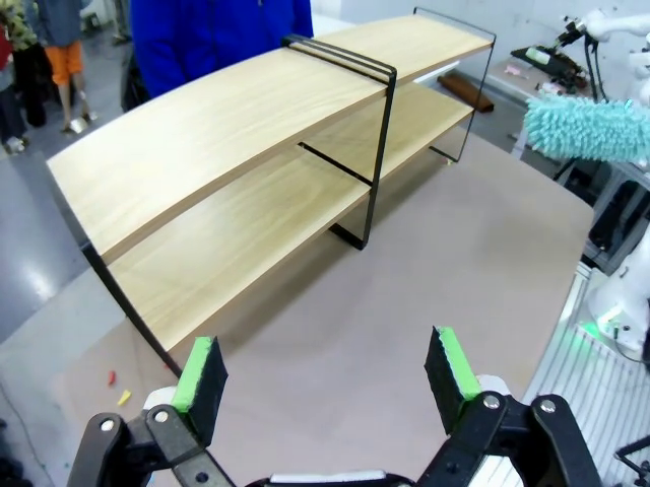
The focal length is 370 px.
[request] Point <144, 286>: less than 20 cm from camera? Write 1 for yes and 0 for no.
[reply] 0
[request] Which lies at the greater depth: point <578, 107> or point <418, 250>?
[reply] Point <418, 250>.
[request] Quick one: depth of point <16, 159>? (Unit: centimeters)
[reply] Around 220.8 cm.
[request] What depth would a depth sensor at the camera report for point <606, 318>? (Unit: centimeters)
[reply] Around 72.9 cm.
[request] i need the depth for point <270, 83>
(Unit: centimeters)
[reply] Around 43.7 cm.
[request] depth of point <490, 294>
(Unit: centimeters)
[reply] Around 65.7 cm.
